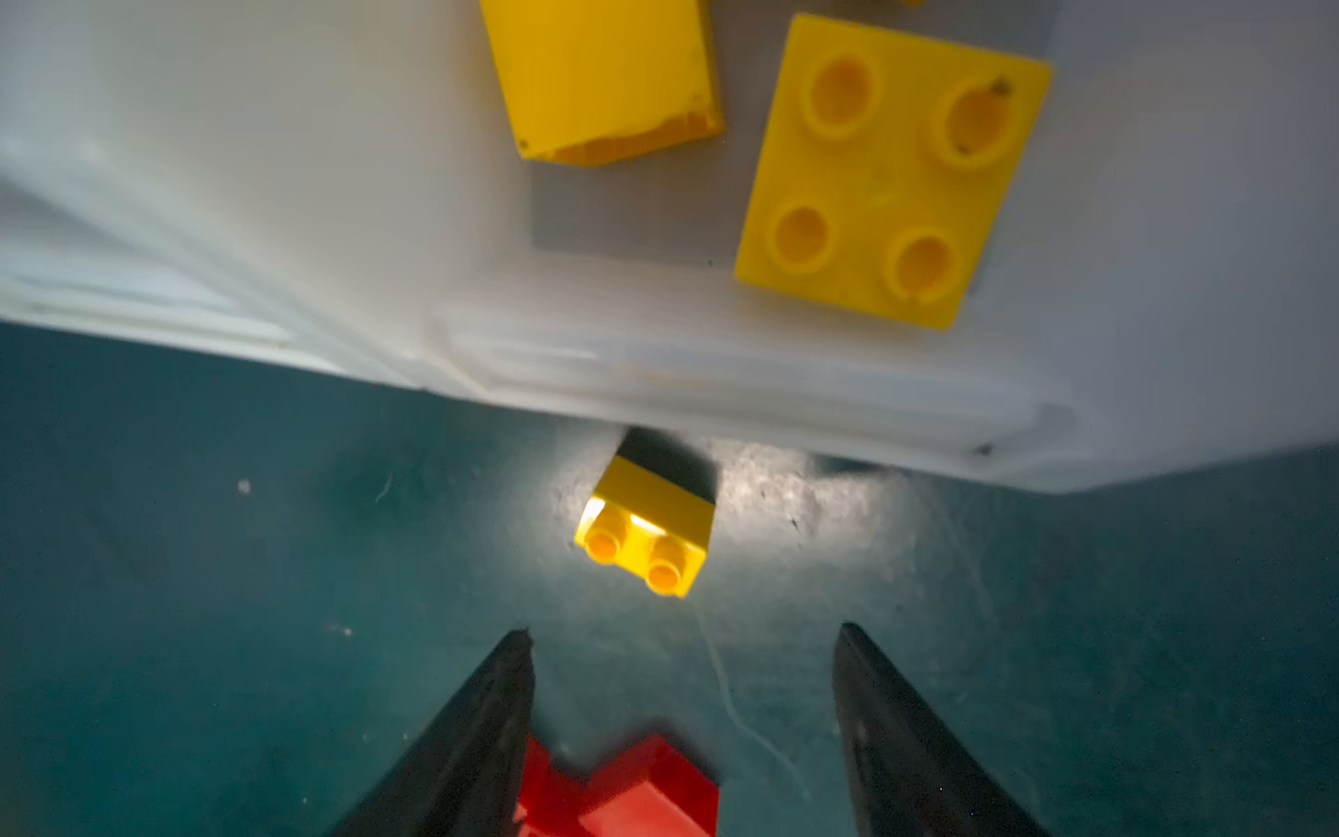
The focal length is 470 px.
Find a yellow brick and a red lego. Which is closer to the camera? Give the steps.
Yellow brick: pixel (899, 126), depth ≈ 6.4 cm
Red lego: pixel (648, 794), depth ≈ 15.5 cm
Compare the depths: 6.4 < 15.5
Closer: yellow brick
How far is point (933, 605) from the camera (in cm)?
13.1
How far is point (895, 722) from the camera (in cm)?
7.0
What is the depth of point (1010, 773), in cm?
14.4
